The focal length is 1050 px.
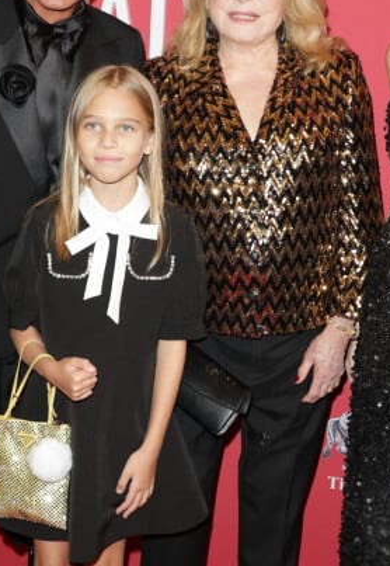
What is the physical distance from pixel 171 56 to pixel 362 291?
801 mm

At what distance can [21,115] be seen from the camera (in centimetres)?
265

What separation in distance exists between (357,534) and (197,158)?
3.38 ft

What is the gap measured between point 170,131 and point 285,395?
766 mm

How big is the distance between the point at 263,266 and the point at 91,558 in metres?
0.83

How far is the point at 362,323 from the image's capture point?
2.67 metres

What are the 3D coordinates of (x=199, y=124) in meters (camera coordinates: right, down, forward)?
(0.01, -0.40, 2.66)

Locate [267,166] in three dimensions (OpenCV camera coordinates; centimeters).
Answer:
(18, -29, 264)

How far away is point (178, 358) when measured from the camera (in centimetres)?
258

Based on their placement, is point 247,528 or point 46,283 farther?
point 247,528

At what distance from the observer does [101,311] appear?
252cm

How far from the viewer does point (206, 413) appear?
2655mm

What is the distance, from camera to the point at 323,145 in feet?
8.79

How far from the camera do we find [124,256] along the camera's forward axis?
2495 millimetres

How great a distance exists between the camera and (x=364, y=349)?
265cm

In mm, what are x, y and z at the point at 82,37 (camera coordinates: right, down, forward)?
(-293, -637, 2726)

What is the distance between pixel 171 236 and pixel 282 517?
911mm

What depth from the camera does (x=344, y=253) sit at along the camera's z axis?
2.79 meters

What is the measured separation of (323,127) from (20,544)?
1.84 meters
